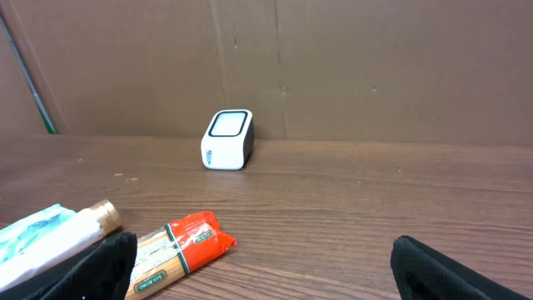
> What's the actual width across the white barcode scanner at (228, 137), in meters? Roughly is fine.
0.11 meters
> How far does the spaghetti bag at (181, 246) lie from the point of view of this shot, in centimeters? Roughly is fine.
32 centimeters
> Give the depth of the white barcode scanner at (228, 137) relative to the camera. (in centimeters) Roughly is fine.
54 centimeters
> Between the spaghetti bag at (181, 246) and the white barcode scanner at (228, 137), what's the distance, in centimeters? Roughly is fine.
26 centimeters
